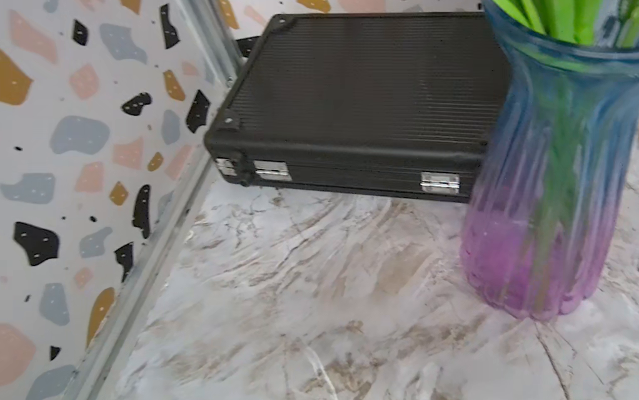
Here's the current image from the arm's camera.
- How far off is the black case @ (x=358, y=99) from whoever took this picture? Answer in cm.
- about 39.5 centimetres
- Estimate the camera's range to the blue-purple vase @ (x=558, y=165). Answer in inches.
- about 7.9 inches
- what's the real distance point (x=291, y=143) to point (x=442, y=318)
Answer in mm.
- about 193 millimetres
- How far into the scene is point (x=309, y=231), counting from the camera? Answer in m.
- about 0.398 metres
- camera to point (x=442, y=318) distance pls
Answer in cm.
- about 31.5 centimetres
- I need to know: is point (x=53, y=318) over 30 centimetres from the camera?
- yes
